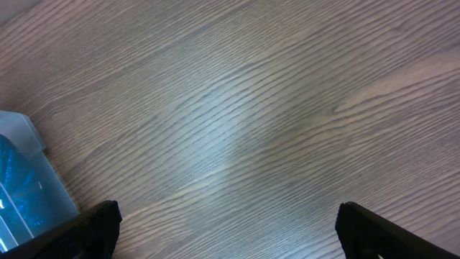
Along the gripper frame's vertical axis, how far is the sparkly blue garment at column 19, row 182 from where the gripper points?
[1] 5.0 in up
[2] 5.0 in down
2
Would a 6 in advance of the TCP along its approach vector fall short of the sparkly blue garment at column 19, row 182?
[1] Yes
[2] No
1
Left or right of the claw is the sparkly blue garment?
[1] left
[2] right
1
